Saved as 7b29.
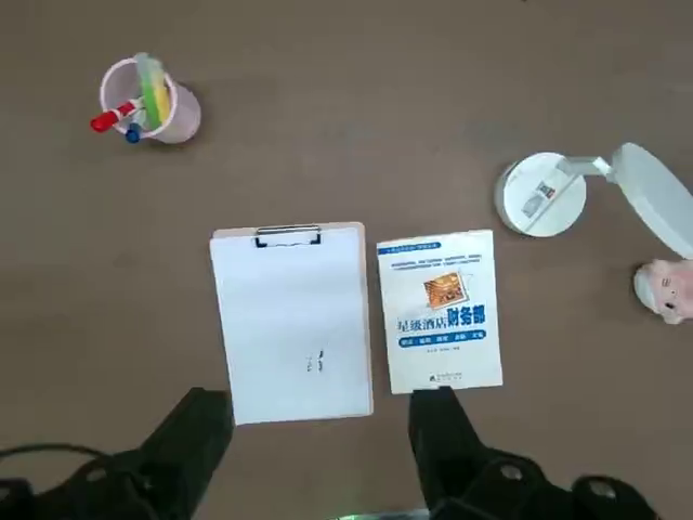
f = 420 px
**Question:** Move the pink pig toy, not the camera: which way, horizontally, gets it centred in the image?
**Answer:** left

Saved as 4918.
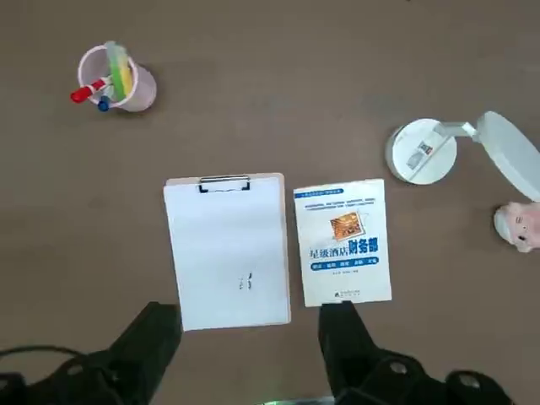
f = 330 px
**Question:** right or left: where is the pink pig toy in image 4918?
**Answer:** right

